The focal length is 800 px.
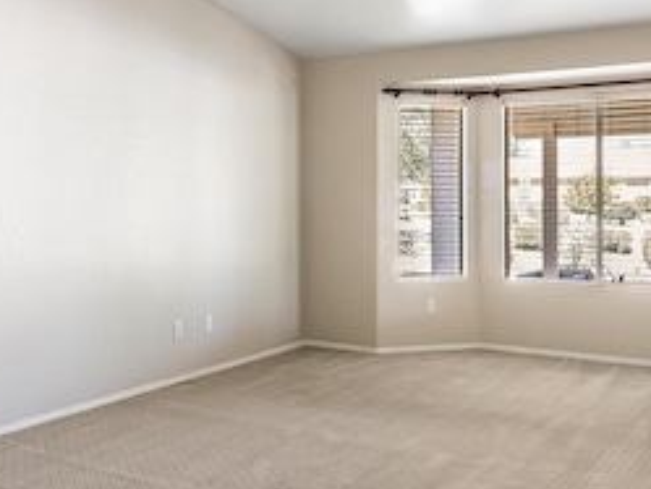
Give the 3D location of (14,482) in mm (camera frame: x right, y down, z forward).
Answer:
(-1454, 1109, 3802)

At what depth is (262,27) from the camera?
6589 millimetres

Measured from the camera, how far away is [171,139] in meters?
5.76

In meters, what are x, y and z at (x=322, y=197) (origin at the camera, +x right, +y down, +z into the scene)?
(-0.02, -0.44, 7.23)

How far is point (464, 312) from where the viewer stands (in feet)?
23.5

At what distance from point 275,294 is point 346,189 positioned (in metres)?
1.12

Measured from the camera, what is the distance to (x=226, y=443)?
4443mm

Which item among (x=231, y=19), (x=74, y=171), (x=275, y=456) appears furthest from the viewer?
(x=231, y=19)

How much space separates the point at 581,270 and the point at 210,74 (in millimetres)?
3478

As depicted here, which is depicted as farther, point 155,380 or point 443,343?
point 443,343

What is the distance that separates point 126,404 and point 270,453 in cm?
145

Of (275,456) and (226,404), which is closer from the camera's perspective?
(275,456)

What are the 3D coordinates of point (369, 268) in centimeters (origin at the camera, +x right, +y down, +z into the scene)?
(40, 20, 698)

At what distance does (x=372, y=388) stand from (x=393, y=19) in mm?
2794

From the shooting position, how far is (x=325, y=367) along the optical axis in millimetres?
6436

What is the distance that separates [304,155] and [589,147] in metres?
2.51

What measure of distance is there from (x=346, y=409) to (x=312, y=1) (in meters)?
2.99

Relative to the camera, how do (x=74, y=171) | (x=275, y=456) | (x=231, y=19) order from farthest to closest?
(x=231, y=19) > (x=74, y=171) > (x=275, y=456)

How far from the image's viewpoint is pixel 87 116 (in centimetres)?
505

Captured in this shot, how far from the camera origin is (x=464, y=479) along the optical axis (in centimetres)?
382

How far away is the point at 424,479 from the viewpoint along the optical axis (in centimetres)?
382

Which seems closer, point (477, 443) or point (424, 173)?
point (477, 443)

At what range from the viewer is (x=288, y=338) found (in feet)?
23.7
